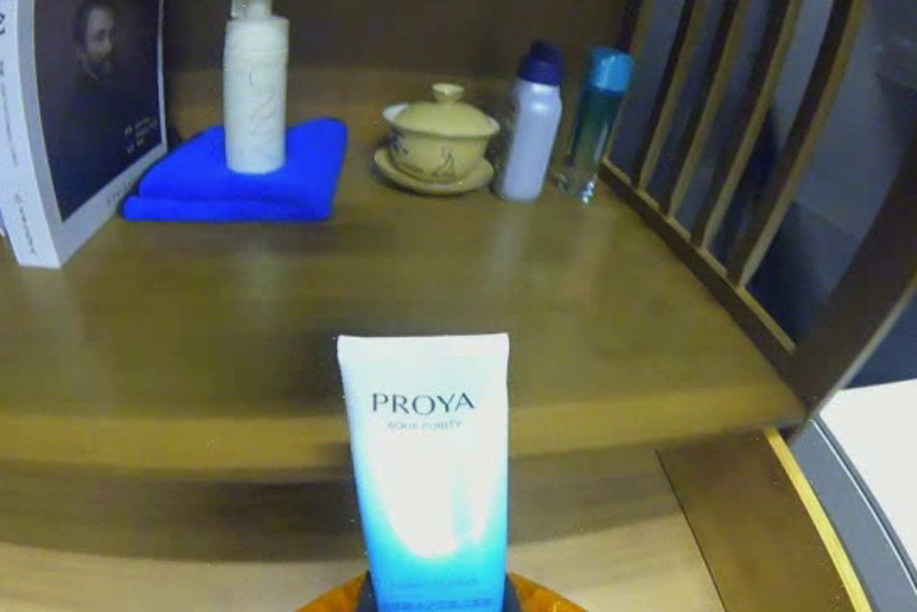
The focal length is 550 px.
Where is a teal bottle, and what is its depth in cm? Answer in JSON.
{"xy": [597, 123], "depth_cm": 36.9}
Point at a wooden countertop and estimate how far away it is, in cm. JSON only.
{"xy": [221, 346], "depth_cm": 23.5}
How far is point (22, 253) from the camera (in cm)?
25.0
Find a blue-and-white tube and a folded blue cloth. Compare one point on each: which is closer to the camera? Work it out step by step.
Blue-and-white tube: pixel (427, 498), depth ≈ 12.0 cm
Folded blue cloth: pixel (241, 191), depth ≈ 31.2 cm
Comparison: 12.0 < 31.2
Closer: blue-and-white tube
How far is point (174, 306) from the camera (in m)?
0.250
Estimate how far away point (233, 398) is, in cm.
21.3
